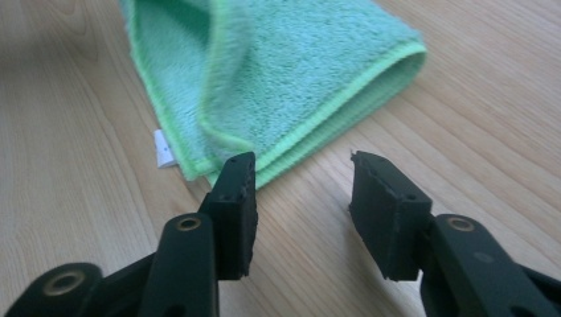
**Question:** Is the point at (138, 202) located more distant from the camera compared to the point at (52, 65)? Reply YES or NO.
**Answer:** NO.

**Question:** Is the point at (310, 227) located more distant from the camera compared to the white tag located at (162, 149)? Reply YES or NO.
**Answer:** NO.

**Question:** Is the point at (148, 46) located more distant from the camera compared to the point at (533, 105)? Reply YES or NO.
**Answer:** YES.

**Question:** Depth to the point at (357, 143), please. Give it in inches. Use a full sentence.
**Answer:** By my estimate, the point at (357, 143) is 5.3 inches from the camera.

